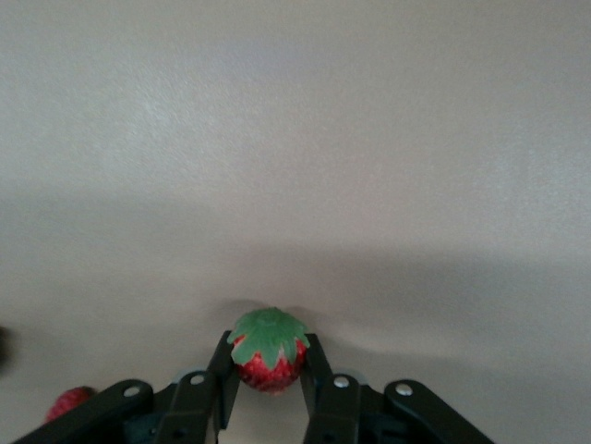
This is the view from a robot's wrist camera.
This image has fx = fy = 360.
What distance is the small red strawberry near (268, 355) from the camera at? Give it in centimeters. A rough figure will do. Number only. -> 13
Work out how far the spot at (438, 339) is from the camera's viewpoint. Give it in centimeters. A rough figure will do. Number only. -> 16
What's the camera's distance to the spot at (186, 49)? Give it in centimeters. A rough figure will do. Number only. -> 16
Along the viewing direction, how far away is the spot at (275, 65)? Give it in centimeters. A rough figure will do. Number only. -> 16
